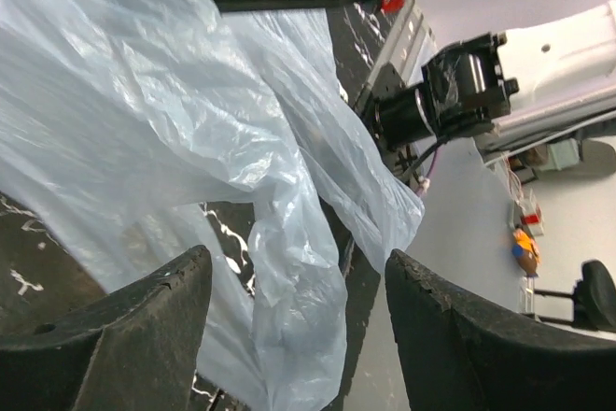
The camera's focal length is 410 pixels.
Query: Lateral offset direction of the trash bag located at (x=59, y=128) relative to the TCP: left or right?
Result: left
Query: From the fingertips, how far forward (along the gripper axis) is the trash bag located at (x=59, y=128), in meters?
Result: 0.070
